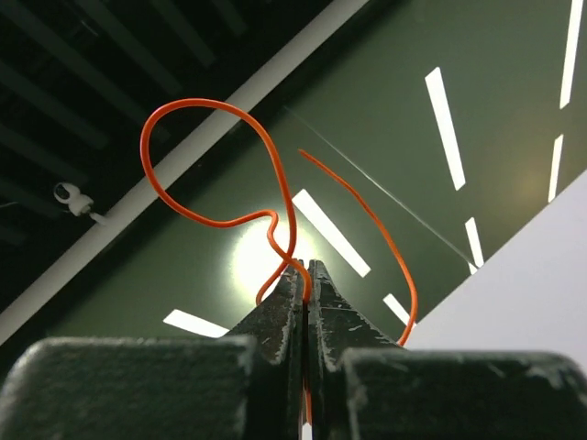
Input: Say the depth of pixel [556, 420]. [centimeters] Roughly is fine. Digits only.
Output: 3
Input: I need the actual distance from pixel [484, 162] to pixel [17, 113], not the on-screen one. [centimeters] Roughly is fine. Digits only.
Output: 156
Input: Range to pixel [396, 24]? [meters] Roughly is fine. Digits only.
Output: 1.43
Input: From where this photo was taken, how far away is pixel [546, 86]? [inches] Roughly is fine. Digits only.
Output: 46
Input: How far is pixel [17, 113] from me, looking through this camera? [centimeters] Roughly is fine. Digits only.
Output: 140
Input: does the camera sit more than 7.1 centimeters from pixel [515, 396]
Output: No.
